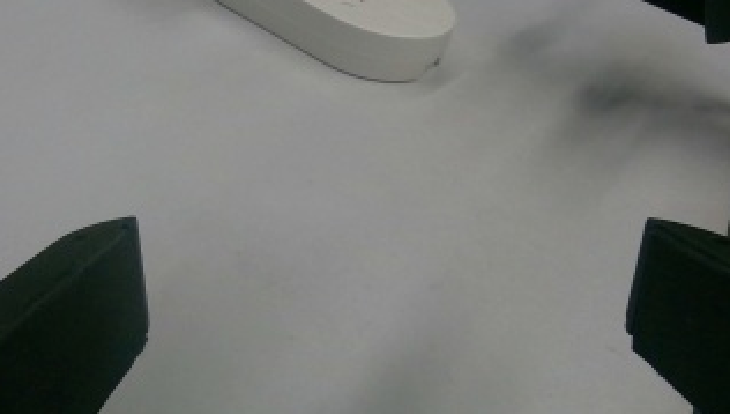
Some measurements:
Please report the distance between the lens and the surface at [250, 116]. In cm, please. Tell me briefly.
Answer:
About 25.1 cm from the camera.
Which is farther from the spot the photo was taken from, the surface at [433, 40] or the surface at [329, 160]? Tell me briefly.
Answer:
the surface at [433, 40]
Ranking the surface at [137, 207] and the surface at [583, 216] by distance from the camera, which comes out farther? Answer in a sentence.
Answer:
It's the surface at [583, 216].
